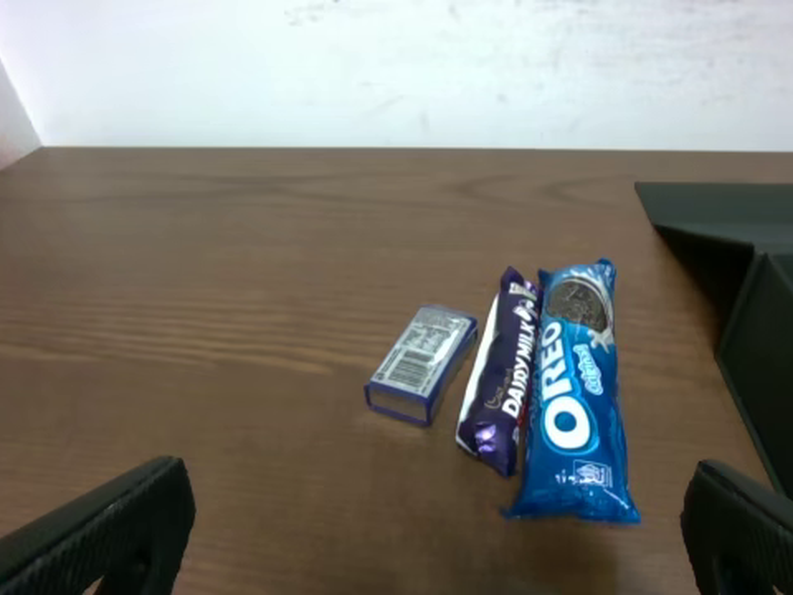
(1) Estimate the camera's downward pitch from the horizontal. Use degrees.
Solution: about 38 degrees
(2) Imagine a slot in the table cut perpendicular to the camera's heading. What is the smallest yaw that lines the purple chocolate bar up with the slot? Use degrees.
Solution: about 70 degrees
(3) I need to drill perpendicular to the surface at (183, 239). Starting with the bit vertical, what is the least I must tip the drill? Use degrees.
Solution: about 0 degrees
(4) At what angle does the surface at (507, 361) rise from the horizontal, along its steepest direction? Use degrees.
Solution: about 14 degrees
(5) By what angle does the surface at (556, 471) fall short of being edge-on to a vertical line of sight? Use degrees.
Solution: about 63 degrees
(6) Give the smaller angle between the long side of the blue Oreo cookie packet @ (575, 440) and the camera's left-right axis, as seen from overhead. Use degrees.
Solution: about 76 degrees
